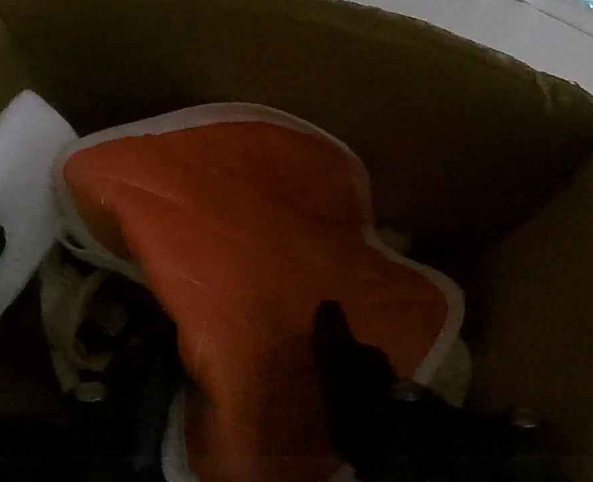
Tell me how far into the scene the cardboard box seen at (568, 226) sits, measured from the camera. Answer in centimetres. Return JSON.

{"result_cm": 10.4}

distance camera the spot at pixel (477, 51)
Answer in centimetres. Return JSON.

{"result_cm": 9.1}

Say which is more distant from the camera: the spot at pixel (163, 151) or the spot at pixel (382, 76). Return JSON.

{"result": "spot at pixel (163, 151)"}

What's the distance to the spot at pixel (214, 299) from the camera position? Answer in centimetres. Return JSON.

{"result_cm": 11.1}

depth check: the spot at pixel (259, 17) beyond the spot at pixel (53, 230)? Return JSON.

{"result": false}

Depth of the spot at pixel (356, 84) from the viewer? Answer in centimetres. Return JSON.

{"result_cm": 11.4}

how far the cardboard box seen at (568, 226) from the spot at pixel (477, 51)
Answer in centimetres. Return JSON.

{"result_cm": 5.7}

